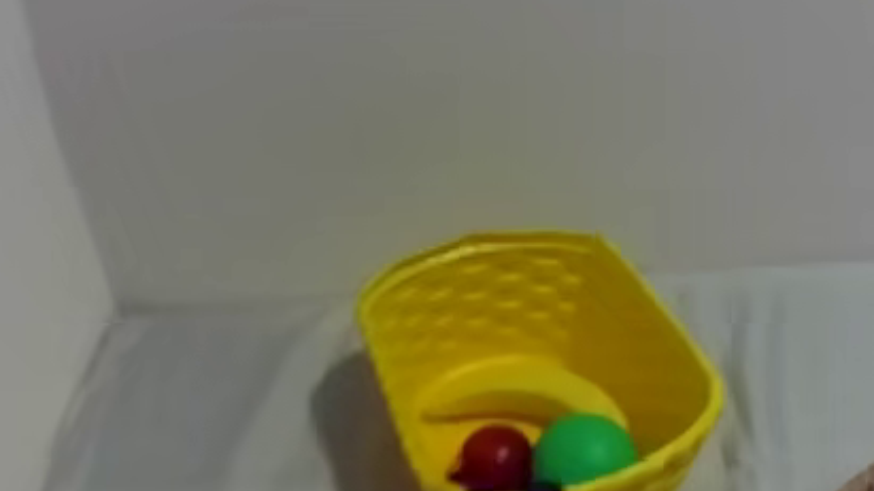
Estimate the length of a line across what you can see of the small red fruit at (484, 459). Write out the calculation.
Physical size ≈ 4.8 cm
Opposite edges: (458, 459), (530, 459)
Size in pixels = 530 − 458 = 72 px
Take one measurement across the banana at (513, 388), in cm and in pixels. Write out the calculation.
Physical size ≈ 13.2 cm
Opposite edges: (429, 386), (605, 392)
Size in pixels = √((605 − 429)² + (392 − 386)²) = 176 px
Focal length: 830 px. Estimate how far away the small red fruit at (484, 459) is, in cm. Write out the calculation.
Distance from the camera = focal length × physical size / size in pixels = 830 × 4.8 / 72 = 55.3 cm
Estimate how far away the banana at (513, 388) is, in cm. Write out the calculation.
Distance from the camera = focal length × physical size / size in pixels = 830 × 13.2 / 176 = 62.2 cm
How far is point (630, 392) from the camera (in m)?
0.570
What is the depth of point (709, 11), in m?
0.589
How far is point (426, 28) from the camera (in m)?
0.594
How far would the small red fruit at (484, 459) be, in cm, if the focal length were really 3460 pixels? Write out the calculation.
Distance from the camera = focal length × physical size / size in pixels = 3460 × 4.8 / 72 = 230.7 cm
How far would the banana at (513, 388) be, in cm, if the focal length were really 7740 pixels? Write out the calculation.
Distance from the camera = focal length × physical size / size in pixels = 7740 × 13.2 / 176 = 580.5 cm
